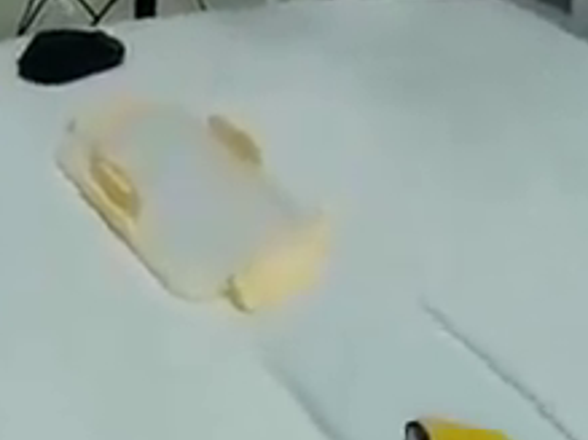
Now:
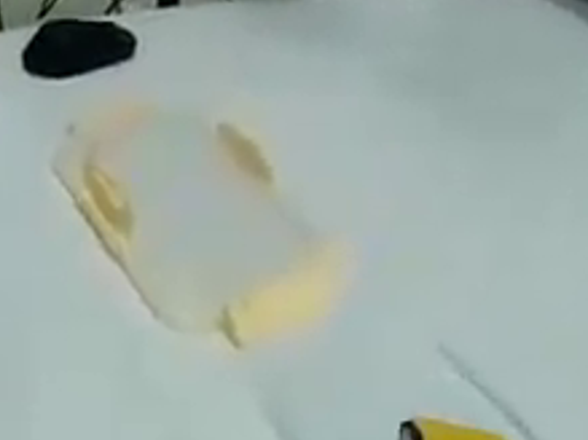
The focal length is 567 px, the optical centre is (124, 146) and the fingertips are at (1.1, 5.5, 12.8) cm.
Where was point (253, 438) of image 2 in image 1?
[264, 388]
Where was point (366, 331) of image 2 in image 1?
[358, 294]
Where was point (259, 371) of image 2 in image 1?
[262, 332]
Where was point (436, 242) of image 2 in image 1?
[416, 217]
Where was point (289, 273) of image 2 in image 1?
[284, 246]
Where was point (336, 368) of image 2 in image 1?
[334, 326]
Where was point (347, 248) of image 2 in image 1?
[334, 222]
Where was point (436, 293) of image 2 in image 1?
[419, 261]
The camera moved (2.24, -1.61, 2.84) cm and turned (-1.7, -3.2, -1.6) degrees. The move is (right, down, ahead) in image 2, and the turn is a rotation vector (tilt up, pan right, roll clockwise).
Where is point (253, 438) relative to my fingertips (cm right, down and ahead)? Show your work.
Same point in image 1: (264, 388)
Lens distortion: too large to triangulate
Estimated depth ≈ 21.6 cm
Right of the camera ≈ 5.5 cm
Down from the camera ≈ 12.5 cm
From the fingertips = (right, down, depth) - fingertips = (5.5, 12.5, 21.6) - (1.1, 5.5, 12.8) = (4.4, 7.0, 8.8) cm
Would the fingertips close on that exact spot? no
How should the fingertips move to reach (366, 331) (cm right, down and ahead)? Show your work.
Same point in image 1: (358, 294)
Lens distortion: too large to triangulate
Estimated depth ≈ 26.2 cm
Right of the camera ≈ 12.4 cm
Down from the camera ≈ 9.5 cm
From the fingertips = (right, down, depth) - fingertips = (12.4, 9.5, 26.2) - (1.1, 5.5, 12.8) = (11.3, 4.0, 13.4) cm
Would the fingertips close on that exact spot? no
